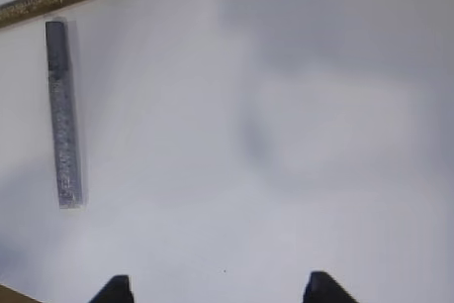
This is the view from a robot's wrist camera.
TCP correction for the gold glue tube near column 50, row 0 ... Left by 11 cm / up by 5 cm.
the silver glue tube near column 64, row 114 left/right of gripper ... Left.
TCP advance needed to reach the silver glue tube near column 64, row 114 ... 24 cm.
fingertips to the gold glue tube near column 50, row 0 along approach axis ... 26 cm.
